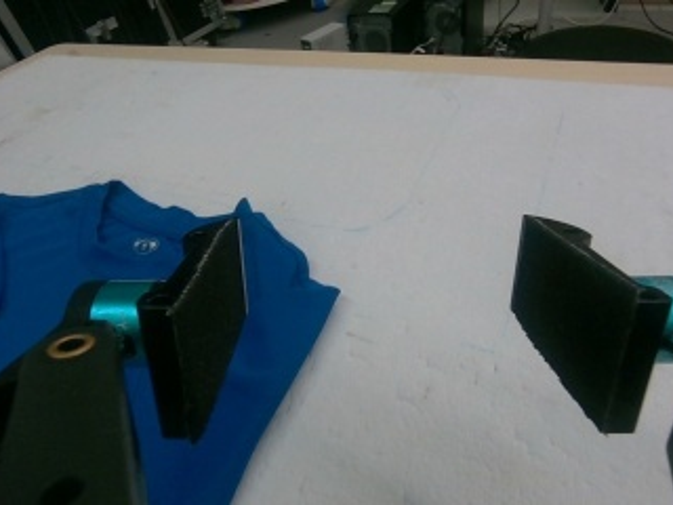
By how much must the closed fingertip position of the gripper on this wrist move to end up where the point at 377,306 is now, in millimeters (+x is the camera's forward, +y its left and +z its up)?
(111, -12, -20)

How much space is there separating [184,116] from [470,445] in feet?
1.186

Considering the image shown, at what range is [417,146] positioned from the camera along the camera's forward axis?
1.030ft

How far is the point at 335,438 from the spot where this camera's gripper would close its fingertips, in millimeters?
95

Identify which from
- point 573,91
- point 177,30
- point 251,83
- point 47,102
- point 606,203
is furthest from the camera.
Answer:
point 177,30

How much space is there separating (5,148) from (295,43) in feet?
6.624

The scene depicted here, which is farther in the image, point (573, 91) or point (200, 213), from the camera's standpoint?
point (573, 91)

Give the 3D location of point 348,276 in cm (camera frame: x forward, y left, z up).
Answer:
(24.0, -0.6, -1.3)

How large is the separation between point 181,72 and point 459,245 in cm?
39.1

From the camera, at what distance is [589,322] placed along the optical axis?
0.082 meters

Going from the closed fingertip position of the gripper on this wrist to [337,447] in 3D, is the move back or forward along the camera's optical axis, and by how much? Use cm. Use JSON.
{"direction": "forward", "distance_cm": 6.5}

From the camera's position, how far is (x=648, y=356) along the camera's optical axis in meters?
0.073

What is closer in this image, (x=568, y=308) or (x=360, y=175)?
(x=568, y=308)

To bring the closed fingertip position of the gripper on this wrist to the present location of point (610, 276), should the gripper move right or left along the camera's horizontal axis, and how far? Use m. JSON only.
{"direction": "right", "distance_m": 0.038}

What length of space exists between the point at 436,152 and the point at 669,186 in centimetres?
13.2

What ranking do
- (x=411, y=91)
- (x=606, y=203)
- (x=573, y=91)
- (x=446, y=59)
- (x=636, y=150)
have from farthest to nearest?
(x=446, y=59), (x=411, y=91), (x=573, y=91), (x=636, y=150), (x=606, y=203)

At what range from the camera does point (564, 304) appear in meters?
0.089

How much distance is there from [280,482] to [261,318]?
7.0 cm

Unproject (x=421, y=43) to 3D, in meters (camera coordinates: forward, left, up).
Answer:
(1.650, -0.308, 0.758)

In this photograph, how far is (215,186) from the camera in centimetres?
32.0

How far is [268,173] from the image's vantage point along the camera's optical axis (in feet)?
1.052

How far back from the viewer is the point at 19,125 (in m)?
0.463

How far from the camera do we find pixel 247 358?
0.200 m

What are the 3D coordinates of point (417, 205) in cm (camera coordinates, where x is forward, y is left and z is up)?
(27.1, -4.8, 2.8)

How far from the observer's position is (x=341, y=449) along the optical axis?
0.177m

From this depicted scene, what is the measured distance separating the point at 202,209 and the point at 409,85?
0.201 meters
